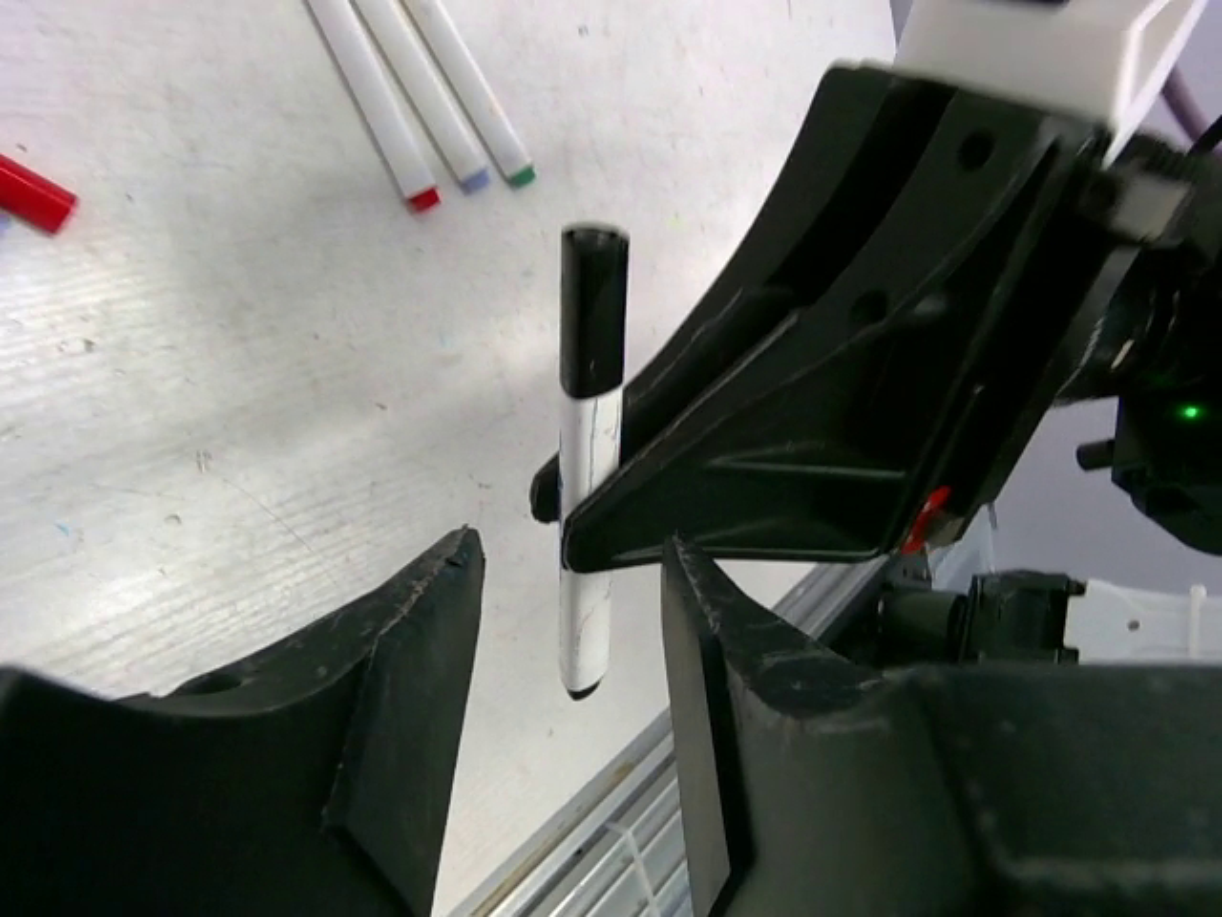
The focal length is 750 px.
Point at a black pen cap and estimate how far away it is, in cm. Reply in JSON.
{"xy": [592, 249], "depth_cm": 12.8}
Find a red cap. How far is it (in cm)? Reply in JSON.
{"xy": [31, 199], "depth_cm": 19.7}
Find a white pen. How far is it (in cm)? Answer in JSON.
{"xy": [379, 94], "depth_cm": 27.0}
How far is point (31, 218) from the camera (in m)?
0.200
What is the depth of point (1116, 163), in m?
0.146
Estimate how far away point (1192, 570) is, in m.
0.694
